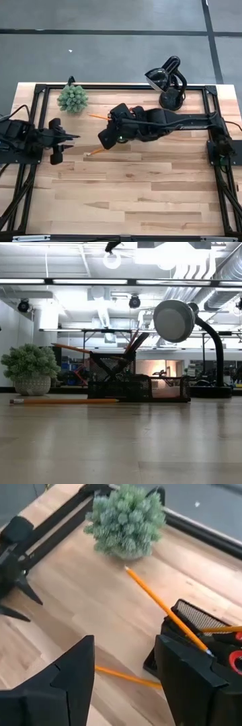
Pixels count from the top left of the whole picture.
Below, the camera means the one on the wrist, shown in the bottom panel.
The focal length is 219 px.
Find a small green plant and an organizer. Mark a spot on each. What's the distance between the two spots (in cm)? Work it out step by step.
Small green plant: at (125, 521), depth: about 38.3 cm
Organizer: at (196, 617), depth: about 31.7 cm
Difference across the image: about 19.3 cm
Depth difference = 38.3 - 31.7 = 6.6 cm
Distance = sqrt(difference across the image^2 + depth difference^2) = sqrt(19.3^2 + 6.6^2) = 20.4 cm
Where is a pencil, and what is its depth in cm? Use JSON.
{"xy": [238, 629], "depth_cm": 27.8}
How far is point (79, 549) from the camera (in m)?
0.524
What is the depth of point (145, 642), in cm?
40.3
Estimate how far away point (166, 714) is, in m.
0.347
